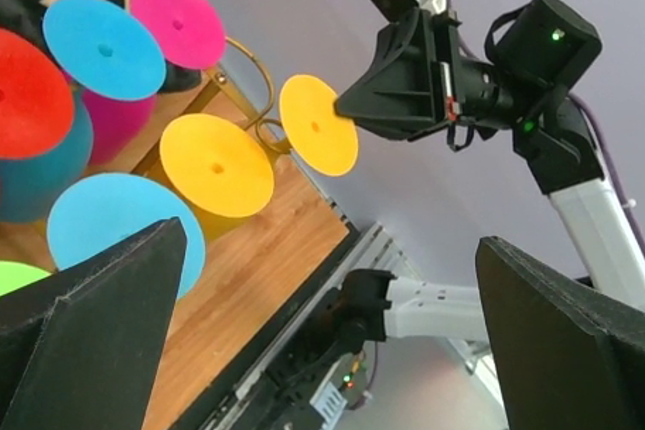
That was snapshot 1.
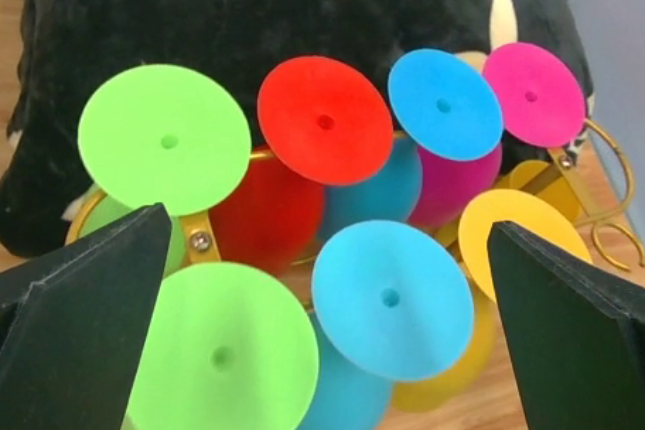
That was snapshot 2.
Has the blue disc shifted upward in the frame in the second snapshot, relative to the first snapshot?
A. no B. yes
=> A. no
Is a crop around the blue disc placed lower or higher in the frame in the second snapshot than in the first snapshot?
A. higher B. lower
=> B. lower
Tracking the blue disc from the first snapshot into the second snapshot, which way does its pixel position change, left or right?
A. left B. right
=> B. right
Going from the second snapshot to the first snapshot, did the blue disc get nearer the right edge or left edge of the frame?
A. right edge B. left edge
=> B. left edge
